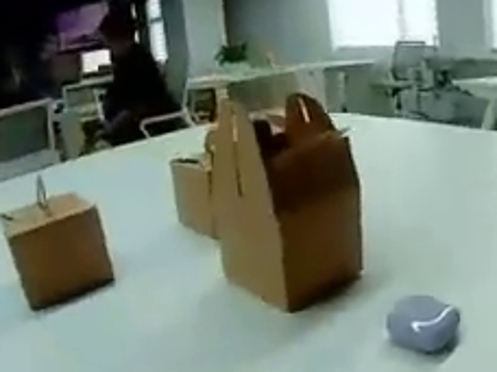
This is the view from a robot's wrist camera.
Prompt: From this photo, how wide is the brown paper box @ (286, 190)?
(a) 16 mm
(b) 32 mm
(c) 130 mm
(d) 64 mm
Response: (c) 130 mm

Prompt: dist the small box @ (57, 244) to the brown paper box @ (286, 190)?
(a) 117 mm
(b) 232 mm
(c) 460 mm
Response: (b) 232 mm

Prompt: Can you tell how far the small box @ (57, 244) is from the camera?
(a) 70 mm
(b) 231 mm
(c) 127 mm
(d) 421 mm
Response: (d) 421 mm

